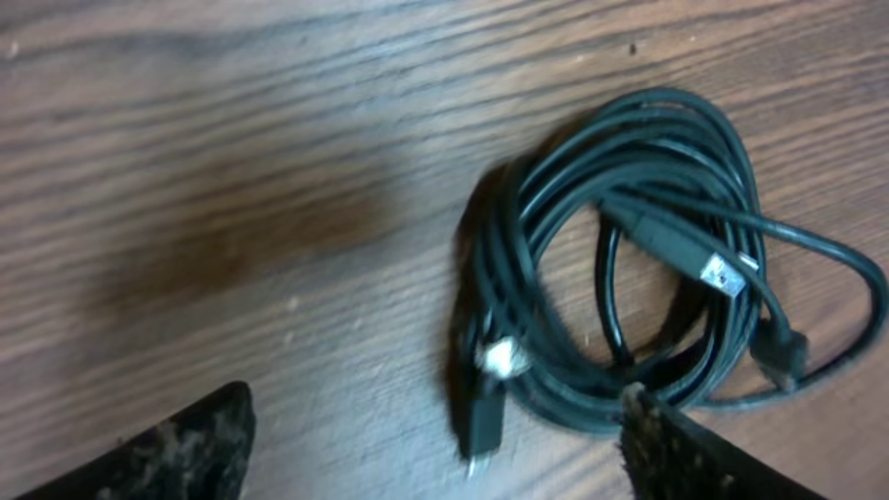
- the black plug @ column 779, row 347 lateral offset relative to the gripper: 11.3 centimeters to the right.
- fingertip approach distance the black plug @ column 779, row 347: 5.0 centimeters.
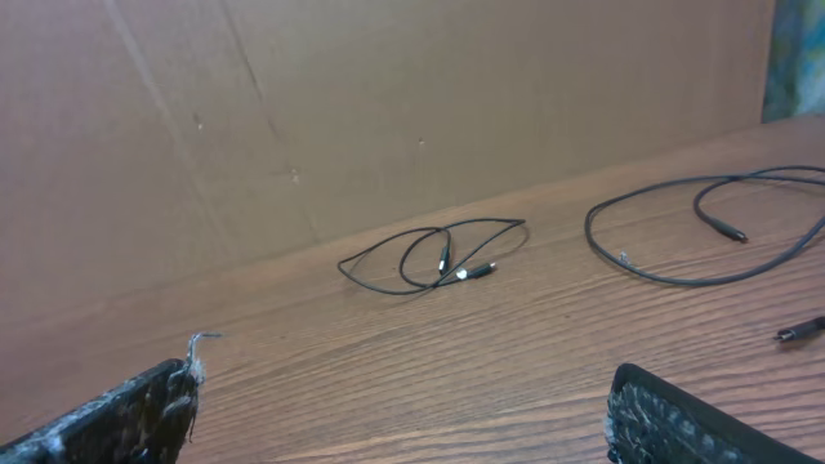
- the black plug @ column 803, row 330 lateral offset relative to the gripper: 26.7 centimeters to the right.
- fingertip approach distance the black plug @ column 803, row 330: 15.8 centimeters.
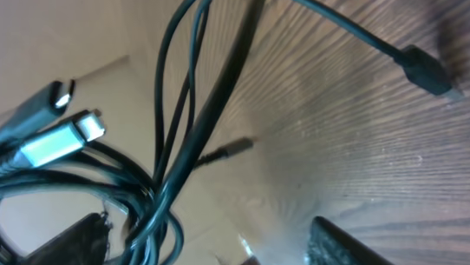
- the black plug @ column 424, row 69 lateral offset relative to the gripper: 8.8 centimeters to the right.
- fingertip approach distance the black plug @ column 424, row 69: 4.4 centimeters.
